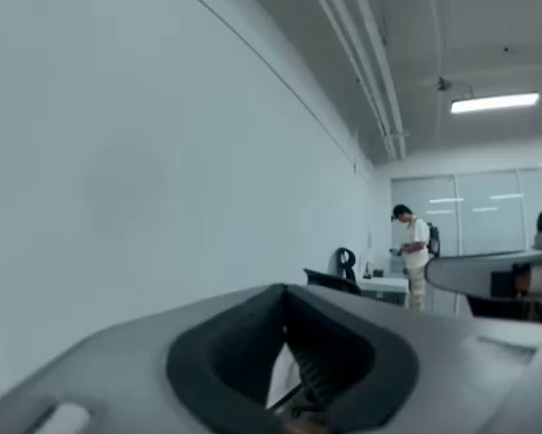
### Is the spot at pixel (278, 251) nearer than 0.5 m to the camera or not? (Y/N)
N

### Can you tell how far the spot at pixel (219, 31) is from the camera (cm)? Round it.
Estimated at 77 cm.

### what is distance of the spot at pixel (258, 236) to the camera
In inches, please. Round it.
Around 42 in.

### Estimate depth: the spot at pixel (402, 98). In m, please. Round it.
That's 2.38 m.

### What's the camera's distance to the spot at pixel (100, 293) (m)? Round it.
Around 0.50 m.

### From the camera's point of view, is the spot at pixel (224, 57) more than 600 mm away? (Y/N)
Y

